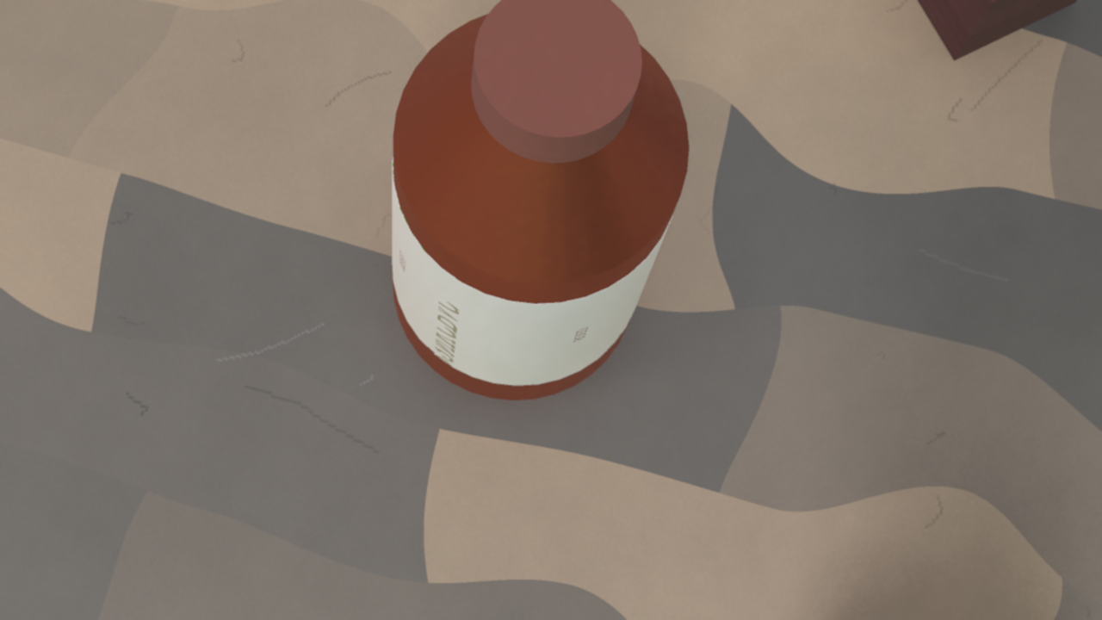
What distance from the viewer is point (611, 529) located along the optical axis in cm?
48.3

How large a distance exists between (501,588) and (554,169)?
0.437ft

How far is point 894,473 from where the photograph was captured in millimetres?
492

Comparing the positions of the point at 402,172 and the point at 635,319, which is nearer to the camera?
the point at 402,172

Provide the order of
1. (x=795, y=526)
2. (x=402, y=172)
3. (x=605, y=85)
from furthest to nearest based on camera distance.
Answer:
(x=795, y=526) > (x=402, y=172) > (x=605, y=85)

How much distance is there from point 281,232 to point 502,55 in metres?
0.14

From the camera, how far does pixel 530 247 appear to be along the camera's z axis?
0.39 m

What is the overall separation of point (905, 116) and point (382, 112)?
0.13 m

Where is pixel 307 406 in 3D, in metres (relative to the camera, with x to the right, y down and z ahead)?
(-0.057, 0.023, 0.486)

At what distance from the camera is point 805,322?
0.50 m

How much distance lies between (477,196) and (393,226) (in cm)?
6.3

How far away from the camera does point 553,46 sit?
36.8cm

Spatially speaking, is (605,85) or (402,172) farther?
(402,172)

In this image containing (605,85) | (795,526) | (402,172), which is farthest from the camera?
(795,526)

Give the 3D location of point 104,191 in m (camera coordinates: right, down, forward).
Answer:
(-0.107, -0.028, 0.497)

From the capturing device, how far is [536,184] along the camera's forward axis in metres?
0.38

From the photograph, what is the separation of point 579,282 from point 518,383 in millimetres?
76

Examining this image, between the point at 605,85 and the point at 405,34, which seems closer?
the point at 605,85

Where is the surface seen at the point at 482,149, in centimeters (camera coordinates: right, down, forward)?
(-1.3, -3.0, 38.3)

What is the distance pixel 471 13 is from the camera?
0.52 m

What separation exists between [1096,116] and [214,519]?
0.24 meters

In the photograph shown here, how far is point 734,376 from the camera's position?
1.627ft

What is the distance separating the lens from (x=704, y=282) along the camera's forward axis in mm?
502
